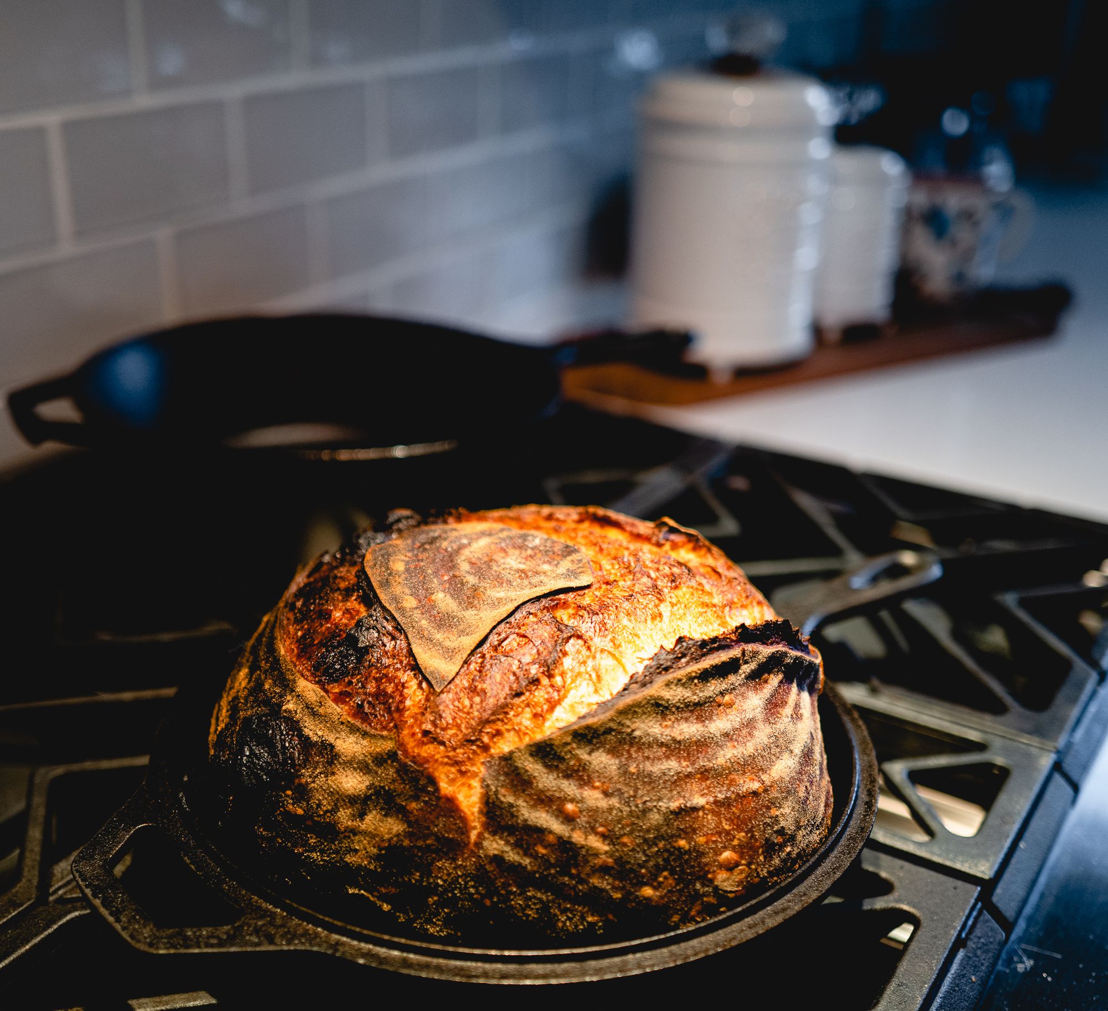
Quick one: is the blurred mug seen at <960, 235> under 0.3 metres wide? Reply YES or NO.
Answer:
YES
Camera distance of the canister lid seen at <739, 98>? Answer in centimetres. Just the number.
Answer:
116.9
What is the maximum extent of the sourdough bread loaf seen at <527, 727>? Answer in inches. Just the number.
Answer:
9.6
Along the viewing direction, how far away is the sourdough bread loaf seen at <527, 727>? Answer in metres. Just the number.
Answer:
0.692
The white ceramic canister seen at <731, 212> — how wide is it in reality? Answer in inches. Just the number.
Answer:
5.2
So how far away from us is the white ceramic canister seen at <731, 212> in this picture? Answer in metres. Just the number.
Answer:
1.206
